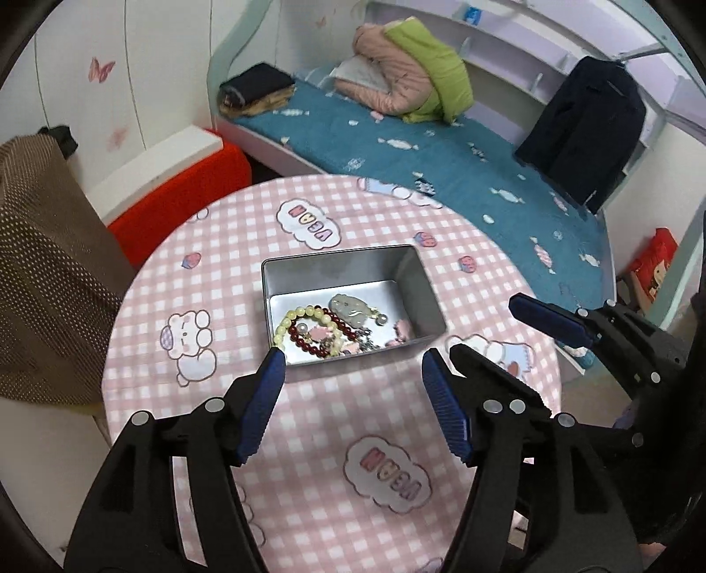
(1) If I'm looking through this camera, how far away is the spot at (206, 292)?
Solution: 10.5 in
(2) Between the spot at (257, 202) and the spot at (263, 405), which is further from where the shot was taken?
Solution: The spot at (257, 202)
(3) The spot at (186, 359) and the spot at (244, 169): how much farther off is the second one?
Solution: 33.7 in
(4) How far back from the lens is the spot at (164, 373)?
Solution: 8.4 in
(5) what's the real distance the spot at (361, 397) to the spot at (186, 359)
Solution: 7.0 in
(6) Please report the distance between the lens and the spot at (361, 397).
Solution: 9.4 in
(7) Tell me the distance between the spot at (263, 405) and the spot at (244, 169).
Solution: 48.5 in
